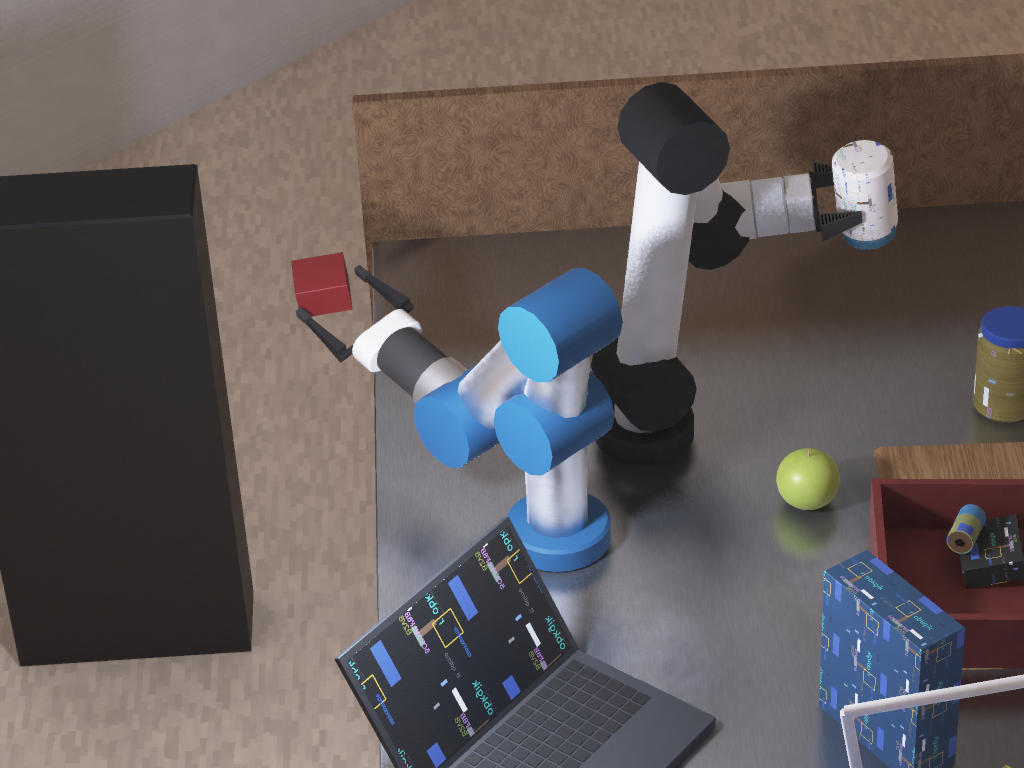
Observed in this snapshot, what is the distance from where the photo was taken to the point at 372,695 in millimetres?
2904

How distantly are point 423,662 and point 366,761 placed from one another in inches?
40.76

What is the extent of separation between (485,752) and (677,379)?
61.3 cm

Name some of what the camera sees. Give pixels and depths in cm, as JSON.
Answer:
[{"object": "jar", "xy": [866, 192], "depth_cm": 332.7}, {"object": "block", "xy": [322, 284], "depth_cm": 339.4}]

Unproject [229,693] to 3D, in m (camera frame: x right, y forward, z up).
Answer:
(-0.438, 4.086, -0.479)

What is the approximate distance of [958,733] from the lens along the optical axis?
298.5cm

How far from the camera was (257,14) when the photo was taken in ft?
18.233

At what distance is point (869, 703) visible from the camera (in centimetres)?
250.2

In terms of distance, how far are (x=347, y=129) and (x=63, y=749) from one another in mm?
1840

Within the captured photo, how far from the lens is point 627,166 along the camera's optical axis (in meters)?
3.806

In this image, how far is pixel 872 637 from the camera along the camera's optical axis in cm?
287.4

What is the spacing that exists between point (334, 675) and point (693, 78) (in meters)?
1.101

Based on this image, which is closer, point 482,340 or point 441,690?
point 441,690

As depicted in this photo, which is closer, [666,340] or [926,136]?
[666,340]

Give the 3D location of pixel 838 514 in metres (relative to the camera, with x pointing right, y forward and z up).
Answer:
(0.409, 3.308, -0.164)

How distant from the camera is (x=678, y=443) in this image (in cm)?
339.9

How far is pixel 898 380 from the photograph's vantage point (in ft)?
11.582

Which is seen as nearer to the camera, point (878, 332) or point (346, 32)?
point (878, 332)
